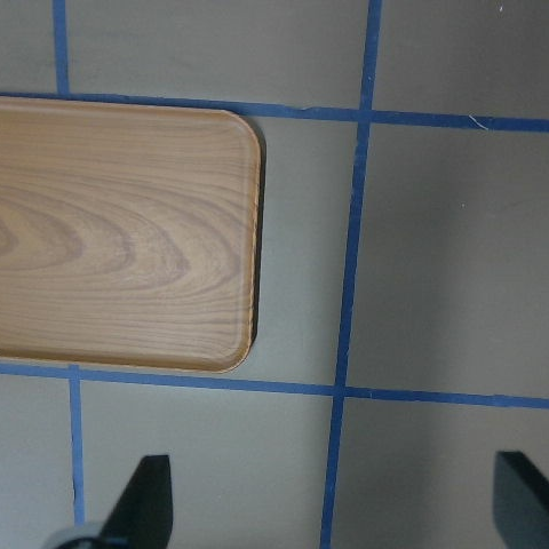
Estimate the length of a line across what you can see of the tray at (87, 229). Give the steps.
Real size ≈ 22.6 cm
Opposite edges: (76, 361), (93, 103)
Size in the image = √((93 − 76)² + (361 − 103)²) = 259 px
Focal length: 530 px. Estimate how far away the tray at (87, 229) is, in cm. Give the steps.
Depth = focal length × real size / size in the image = 530 × 22.6 / 259 = 46.2 cm
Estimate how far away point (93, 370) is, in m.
0.485
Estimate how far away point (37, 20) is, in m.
0.416
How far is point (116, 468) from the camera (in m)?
0.510
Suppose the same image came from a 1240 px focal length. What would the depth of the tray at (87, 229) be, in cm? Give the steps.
Depth = focal length × real size / size in the image = 1240 × 22.6 / 259 = 108.2 cm
